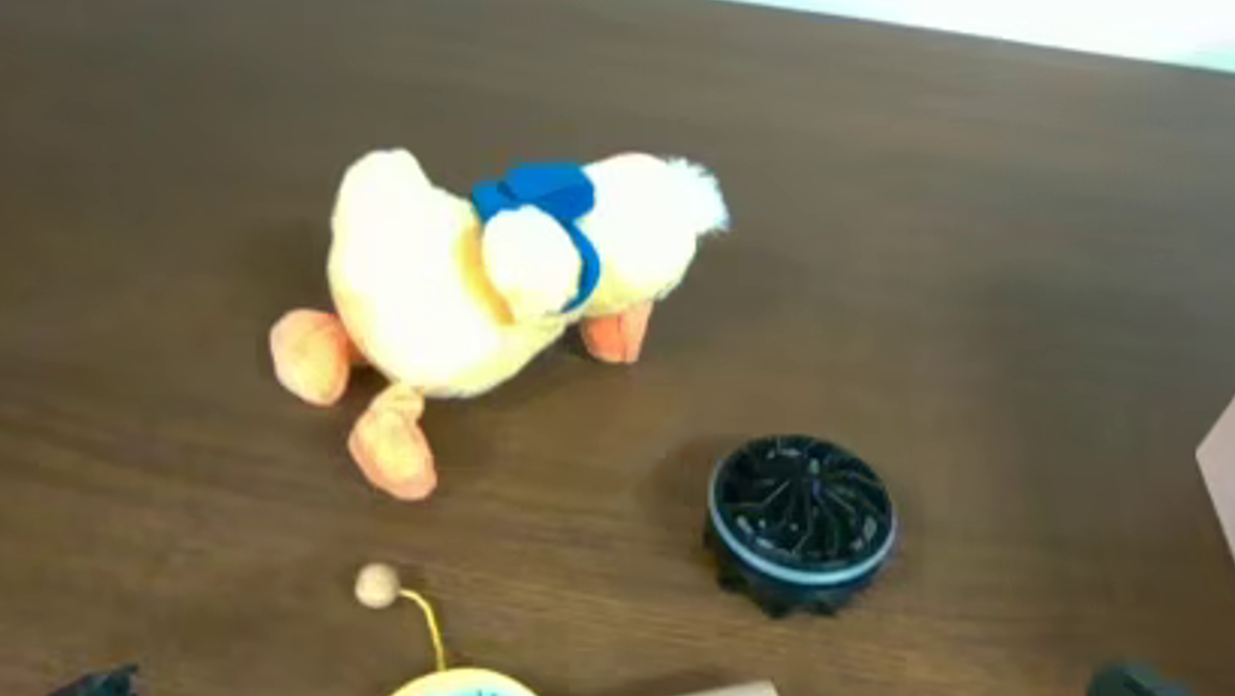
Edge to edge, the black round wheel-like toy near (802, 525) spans 2.0 inches.
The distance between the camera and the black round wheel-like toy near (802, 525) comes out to 10.5 inches.
